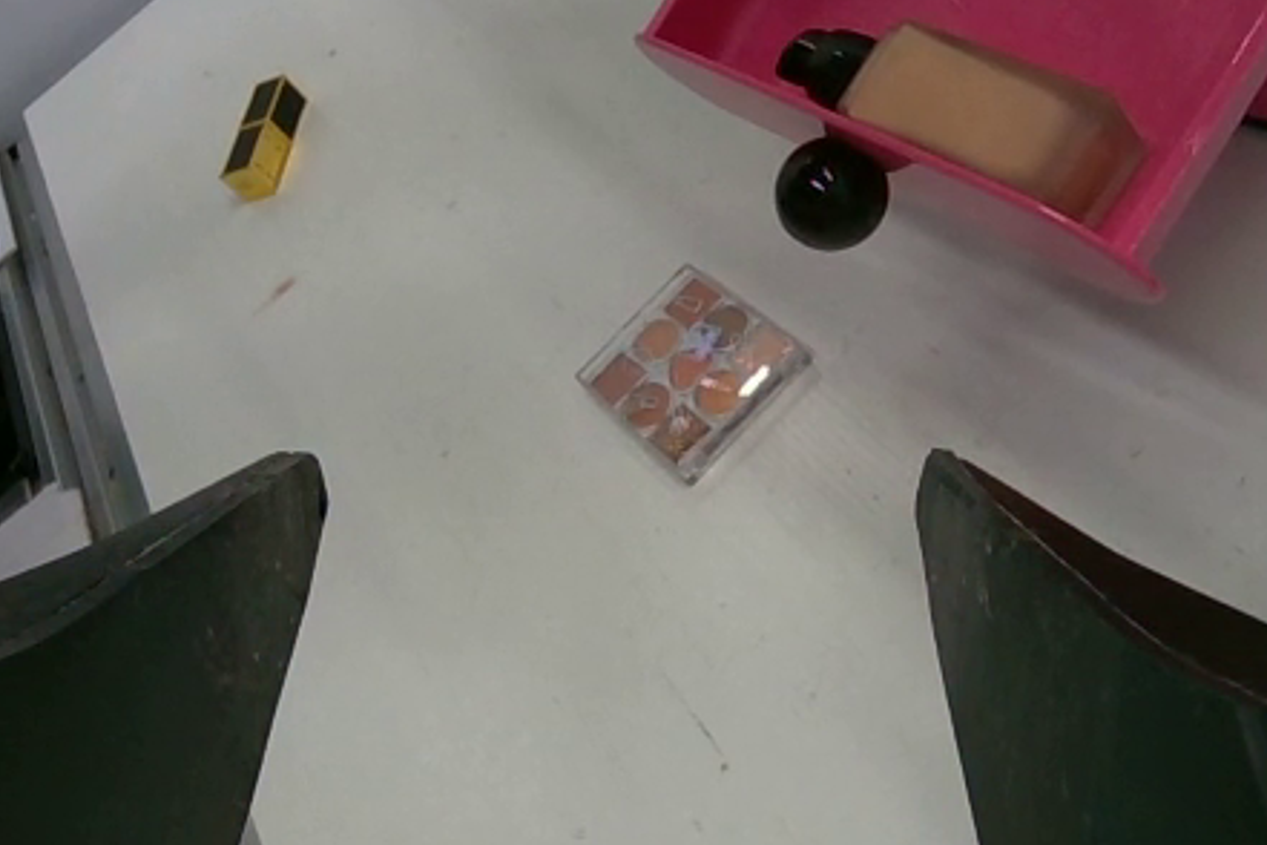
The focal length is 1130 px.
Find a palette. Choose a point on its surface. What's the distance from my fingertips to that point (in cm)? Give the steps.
Where the fingertips would meet: pixel (619, 481), depth ≈ 14.9 cm
Palette: pixel (702, 360), depth ≈ 43.0 cm
Forward = object depth - fingertip depth = 43.0 - 14.9 = 28.1 cm
Right of the fingertips ≈ 2.0 cm
Down from the fingertips ≈ -1.5 cm
Distance = √(forward² + right² + down²) = √(28.1² + 2.0² + (-1.5)²) = 28.2 cm
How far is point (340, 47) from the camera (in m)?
0.690
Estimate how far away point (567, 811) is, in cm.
36.3
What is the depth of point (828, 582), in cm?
36.6
